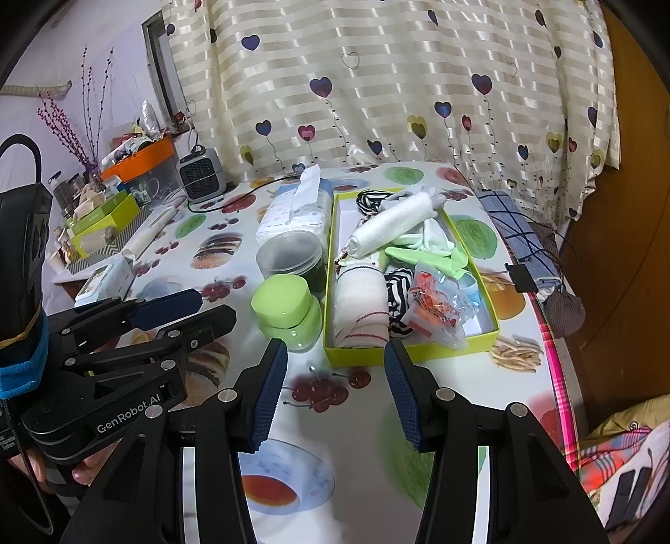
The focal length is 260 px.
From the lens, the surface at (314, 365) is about 23 centimeters away.
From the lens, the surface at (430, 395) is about 8 centimeters away.
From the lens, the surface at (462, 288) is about 21 centimeters away.
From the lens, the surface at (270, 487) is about 15 centimeters away.
